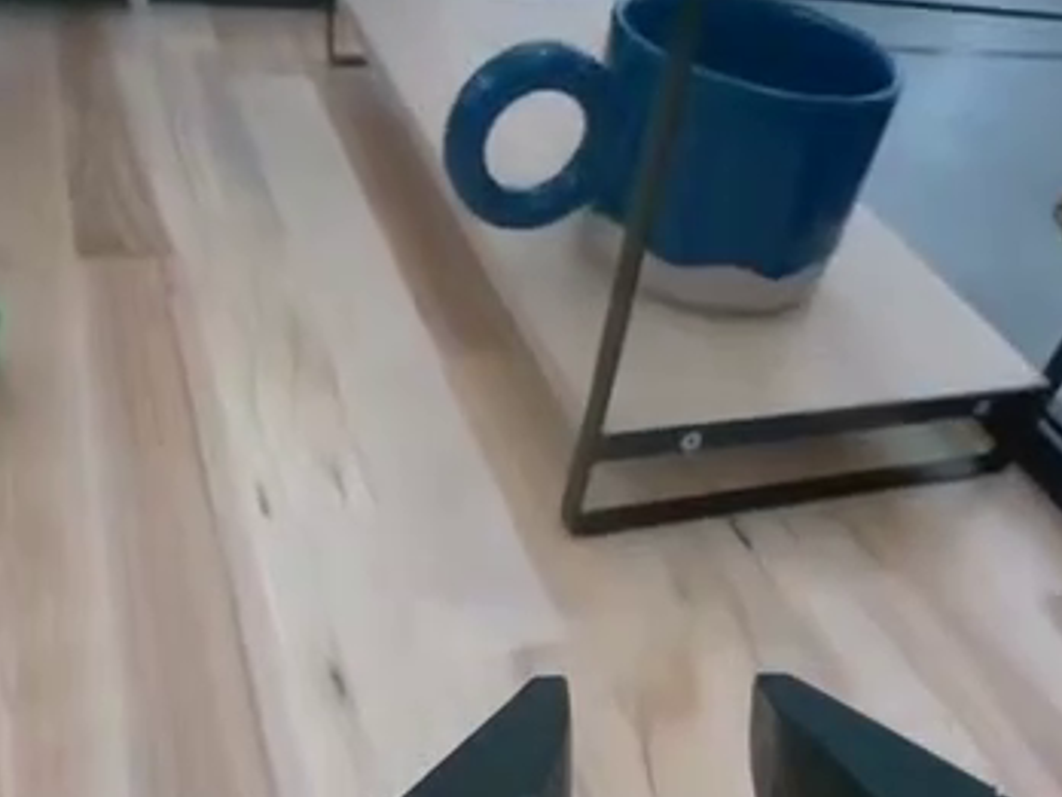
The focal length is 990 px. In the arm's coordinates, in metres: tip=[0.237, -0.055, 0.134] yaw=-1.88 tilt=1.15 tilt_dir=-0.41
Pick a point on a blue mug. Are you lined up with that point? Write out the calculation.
Blue mug: at (733, 245)
Spot straight below the gripper: below the picture
Offset right in the picture ≈ 0.068 m
Offset up in the picture ≈ 0.261 m
Picture right, in the arm's axes = (cos(yaw), sin(yaw)) = (cos(-1.88), sin(-1.88)) = (-0.304, -0.953)
Picture up, in the arm's axes = (-sin(yaw), cos(yaw)) = (0.953, -0.304)
Move = offset right × picture right + offset up × picture up = 0.068 × (-0.304, -0.953) + 0.261 × (0.953, -0.304) = (0.228, -0.144) m
New position = tip + move = (0.237, -0.055) + (0.228, -0.144) = (0.465, -0.199) m
Distance to move = √(0.228² + (-0.144)²) = 0.270 m
Lined up (within 0.02 m)? 0.270 ≥ 0.02, so no
